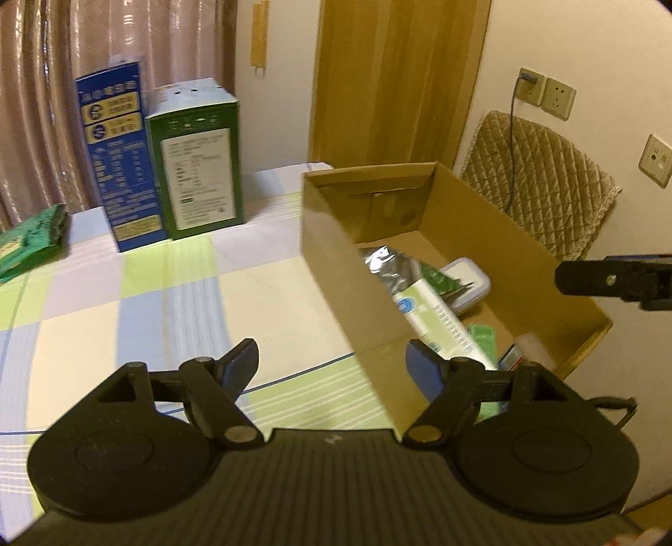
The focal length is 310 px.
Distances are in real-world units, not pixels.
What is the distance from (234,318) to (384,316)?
199 millimetres

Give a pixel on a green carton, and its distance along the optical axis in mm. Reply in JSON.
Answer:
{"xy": [198, 164], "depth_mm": 390}

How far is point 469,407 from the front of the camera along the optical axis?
7.2 cm

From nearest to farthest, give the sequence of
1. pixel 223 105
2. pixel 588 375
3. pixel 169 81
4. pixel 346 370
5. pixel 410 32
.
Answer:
pixel 346 370 → pixel 223 105 → pixel 410 32 → pixel 588 375 → pixel 169 81

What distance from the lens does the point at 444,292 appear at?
341mm

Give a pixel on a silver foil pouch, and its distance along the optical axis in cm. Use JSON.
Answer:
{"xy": [384, 263], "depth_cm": 37.7}

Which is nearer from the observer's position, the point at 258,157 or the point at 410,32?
the point at 410,32

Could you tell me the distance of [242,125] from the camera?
1.150 m

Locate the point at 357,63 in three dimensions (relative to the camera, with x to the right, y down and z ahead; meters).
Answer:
(0.050, -0.438, 0.562)

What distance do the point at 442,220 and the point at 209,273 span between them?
13.86 inches

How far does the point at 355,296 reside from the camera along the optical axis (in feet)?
0.968

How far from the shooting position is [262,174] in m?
0.630

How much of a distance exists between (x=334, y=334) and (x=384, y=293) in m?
0.142

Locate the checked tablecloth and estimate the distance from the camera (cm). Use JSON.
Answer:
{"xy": [168, 303], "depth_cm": 36.2}

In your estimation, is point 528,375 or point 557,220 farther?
point 557,220

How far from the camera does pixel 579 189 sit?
0.524 metres

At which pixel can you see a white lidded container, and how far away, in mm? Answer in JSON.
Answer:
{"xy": [468, 279], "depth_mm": 362}

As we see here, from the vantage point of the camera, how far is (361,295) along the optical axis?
0.279 m

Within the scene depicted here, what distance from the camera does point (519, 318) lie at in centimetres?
35.5

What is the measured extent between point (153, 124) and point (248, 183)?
10.93 inches

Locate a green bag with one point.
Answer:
(30, 244)

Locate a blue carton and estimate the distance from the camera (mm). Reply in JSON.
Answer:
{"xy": [116, 160], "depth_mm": 327}

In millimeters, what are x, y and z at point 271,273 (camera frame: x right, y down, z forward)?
(-85, 5, 421)
